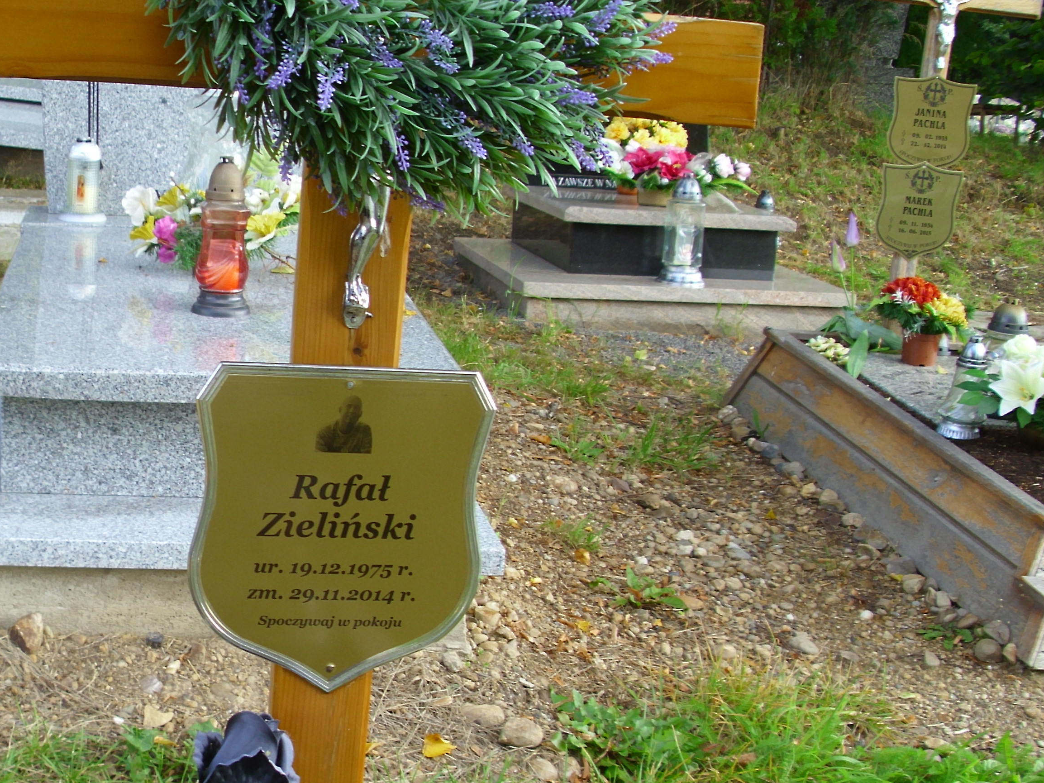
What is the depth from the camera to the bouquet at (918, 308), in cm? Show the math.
Edge pixels: (881, 286), (961, 333)
True size parallel to the image plane ≈ 26.3 cm
Size in pixels = √((961 - 881)² + (333 - 286)²) = 93 px
Focal length ≈ 1670 px
Depth = focal length × true size / size in pixels = 1670 × 26.3 / 93 = 472.3 cm
